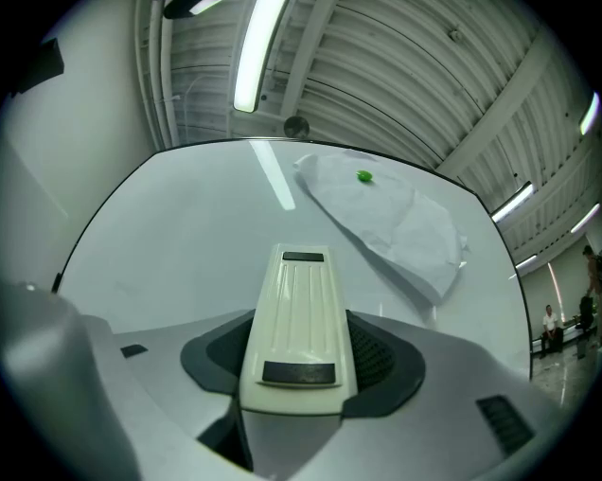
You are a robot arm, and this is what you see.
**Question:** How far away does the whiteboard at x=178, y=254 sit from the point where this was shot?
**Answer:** It's about 0.142 m away.

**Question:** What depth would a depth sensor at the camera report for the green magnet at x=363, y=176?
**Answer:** It's about 0.226 m away.

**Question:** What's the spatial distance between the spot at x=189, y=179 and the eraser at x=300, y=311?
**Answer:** ~0.316 m

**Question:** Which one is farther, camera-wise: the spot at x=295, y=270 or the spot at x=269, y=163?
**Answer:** It's the spot at x=269, y=163.

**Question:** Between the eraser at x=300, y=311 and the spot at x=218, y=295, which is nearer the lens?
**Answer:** It's the eraser at x=300, y=311.

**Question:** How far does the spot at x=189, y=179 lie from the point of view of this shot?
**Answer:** Somewhere near 0.232 m.

